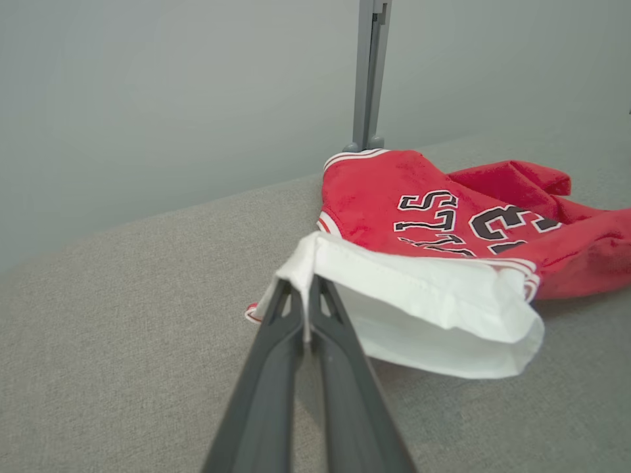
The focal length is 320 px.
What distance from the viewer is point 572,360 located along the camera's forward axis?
0.783ft

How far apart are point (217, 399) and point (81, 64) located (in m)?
0.522

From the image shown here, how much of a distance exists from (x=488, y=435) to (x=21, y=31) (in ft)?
2.272

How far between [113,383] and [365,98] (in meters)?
0.660

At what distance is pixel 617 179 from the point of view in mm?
399

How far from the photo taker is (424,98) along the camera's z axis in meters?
0.746

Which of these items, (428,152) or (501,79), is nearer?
(428,152)

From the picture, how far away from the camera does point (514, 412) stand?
21.6 cm

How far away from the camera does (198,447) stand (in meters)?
0.209

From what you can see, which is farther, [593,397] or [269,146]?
[269,146]

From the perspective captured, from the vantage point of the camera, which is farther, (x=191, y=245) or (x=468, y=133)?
(x=468, y=133)

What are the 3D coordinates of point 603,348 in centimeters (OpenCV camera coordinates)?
(22.9, 8.9, 24.5)

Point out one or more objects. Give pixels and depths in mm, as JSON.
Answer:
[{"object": "garment", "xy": [451, 244], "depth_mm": 308}]

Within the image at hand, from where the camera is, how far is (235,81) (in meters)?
0.565

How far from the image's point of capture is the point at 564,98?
0.883m

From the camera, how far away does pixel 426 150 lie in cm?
48.7

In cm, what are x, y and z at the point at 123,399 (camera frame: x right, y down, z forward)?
(-14.7, 12.5, 23.7)

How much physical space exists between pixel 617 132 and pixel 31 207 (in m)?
1.017
